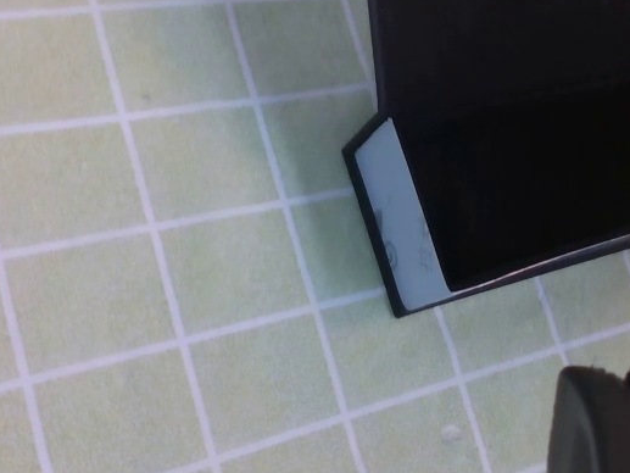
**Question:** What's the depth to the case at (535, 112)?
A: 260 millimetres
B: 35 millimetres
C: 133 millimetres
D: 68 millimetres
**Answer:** A: 260 millimetres

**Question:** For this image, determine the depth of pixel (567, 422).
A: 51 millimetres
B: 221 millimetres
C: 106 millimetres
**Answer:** C: 106 millimetres

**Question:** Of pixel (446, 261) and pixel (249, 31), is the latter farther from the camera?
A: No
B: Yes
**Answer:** B: Yes

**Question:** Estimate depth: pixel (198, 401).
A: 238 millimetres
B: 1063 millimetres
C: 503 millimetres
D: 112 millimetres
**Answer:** A: 238 millimetres

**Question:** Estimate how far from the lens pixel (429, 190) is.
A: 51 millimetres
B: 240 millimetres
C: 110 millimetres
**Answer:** B: 240 millimetres

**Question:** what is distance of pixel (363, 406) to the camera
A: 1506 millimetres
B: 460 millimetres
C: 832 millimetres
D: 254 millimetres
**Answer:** D: 254 millimetres

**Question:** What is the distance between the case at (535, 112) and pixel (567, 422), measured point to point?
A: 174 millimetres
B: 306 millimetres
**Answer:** A: 174 millimetres

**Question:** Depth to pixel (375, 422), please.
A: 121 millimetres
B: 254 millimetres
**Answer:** B: 254 millimetres

